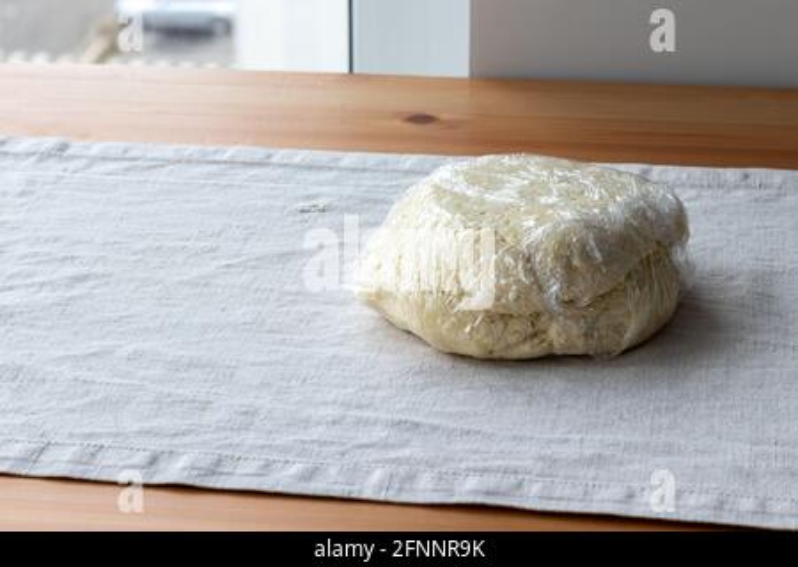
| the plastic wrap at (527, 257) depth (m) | 1.22 |
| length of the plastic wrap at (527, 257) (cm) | 18 |
